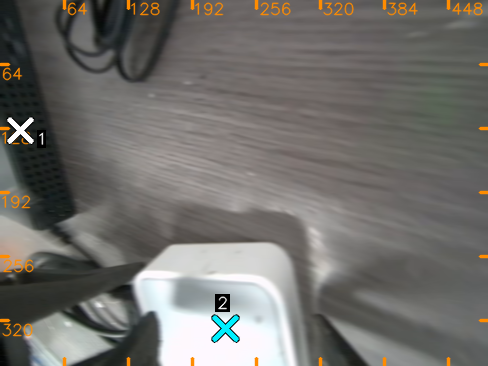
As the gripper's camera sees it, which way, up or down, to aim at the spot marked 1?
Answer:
Up
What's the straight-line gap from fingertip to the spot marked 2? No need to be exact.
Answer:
4 mm
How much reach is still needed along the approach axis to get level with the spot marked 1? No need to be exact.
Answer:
83 mm
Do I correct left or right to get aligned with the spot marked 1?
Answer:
Left
